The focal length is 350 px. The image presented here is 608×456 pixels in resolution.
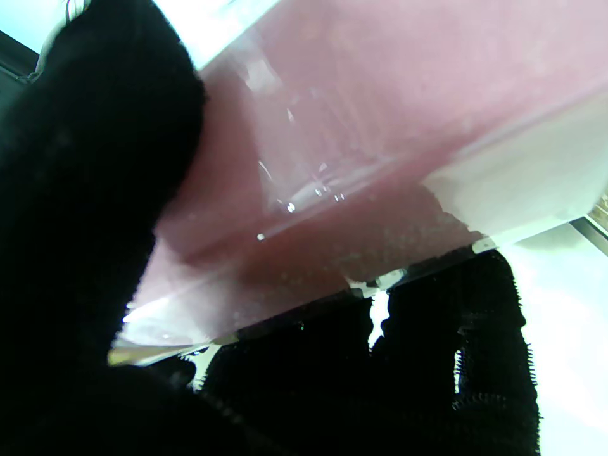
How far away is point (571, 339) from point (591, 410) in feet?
0.283

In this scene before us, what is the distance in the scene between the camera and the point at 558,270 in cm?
49.7

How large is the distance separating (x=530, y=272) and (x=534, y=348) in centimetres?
11.1

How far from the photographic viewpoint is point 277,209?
6.7cm

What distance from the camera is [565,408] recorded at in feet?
1.438

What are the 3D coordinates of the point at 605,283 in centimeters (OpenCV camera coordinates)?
(40.5, 7.5, 45.9)

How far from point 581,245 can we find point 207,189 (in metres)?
0.589

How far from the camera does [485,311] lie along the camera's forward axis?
0.101 metres

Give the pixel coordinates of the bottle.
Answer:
(400, 127)

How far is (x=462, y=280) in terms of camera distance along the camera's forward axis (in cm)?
10.3

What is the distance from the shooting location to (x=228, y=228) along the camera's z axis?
0.231ft

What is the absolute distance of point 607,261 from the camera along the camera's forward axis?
465 millimetres

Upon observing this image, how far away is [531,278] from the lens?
0.513 m

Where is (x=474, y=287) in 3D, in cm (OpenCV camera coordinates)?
(5.0, 1.8, 10.2)
